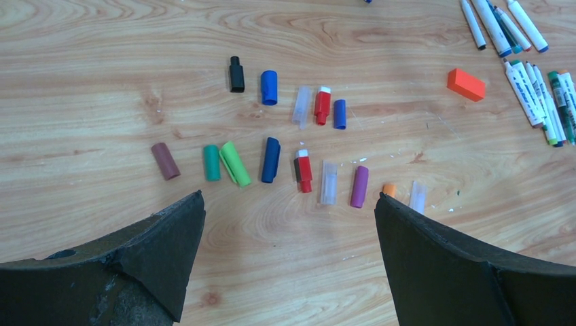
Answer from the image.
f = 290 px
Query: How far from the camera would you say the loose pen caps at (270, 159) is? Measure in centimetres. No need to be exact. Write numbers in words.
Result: Twenty-seven centimetres.
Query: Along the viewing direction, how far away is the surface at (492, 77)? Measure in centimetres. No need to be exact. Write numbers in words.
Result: Forty-two centimetres.
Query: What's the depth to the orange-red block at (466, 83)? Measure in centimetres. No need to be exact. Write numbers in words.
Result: Thirty-eight centimetres.
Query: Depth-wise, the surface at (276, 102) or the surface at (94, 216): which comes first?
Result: The surface at (94, 216).
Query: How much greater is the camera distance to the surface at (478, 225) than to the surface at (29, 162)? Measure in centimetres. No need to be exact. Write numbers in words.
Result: Thirteen centimetres.
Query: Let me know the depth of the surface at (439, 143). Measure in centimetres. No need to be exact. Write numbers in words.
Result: Thirty-five centimetres.
